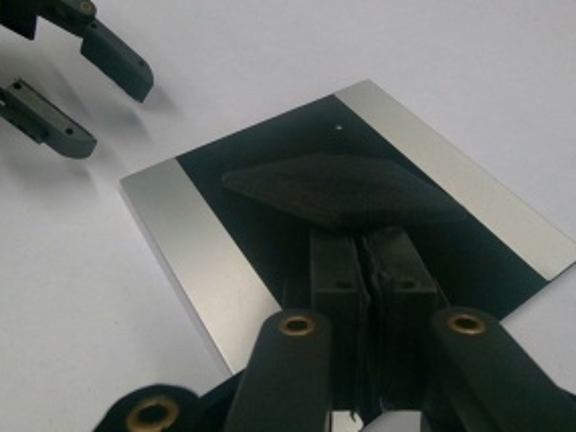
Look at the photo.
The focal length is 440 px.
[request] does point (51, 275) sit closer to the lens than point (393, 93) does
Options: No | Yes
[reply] Yes
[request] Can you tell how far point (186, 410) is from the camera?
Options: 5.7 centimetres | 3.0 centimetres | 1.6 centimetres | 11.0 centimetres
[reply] 5.7 centimetres
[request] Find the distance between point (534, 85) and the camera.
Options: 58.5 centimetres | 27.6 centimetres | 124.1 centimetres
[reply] 27.6 centimetres
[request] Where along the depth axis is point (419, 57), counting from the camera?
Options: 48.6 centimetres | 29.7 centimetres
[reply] 29.7 centimetres
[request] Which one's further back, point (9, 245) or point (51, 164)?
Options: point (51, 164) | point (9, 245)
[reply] point (51, 164)
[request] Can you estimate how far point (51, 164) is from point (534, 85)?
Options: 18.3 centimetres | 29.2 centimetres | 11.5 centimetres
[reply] 29.2 centimetres
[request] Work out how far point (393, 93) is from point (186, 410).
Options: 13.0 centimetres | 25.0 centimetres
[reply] 25.0 centimetres
